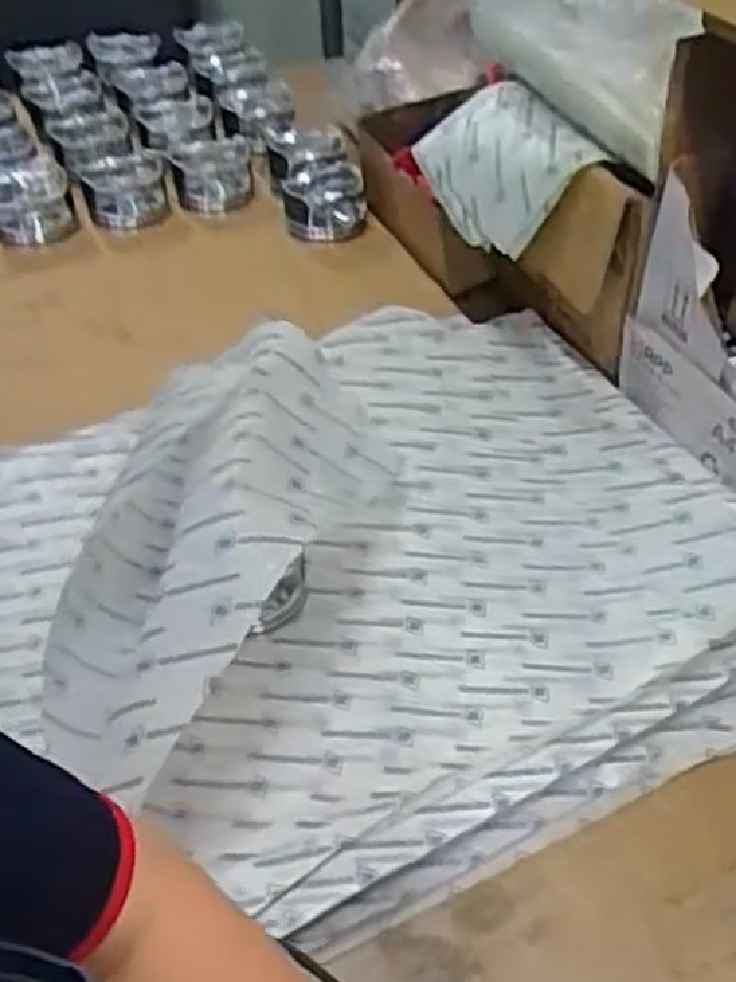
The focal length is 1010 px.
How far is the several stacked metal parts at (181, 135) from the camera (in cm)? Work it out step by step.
Edges: (122, 32), (236, 210)
True size ~ 23.2 cm
Apparent size = sqrt((236 - 122)**2 + (210 - 32)**2) = 211 px
Depth = focal length * true size / apparent size = 1010 * 23.2 / 211 = 111.1 cm
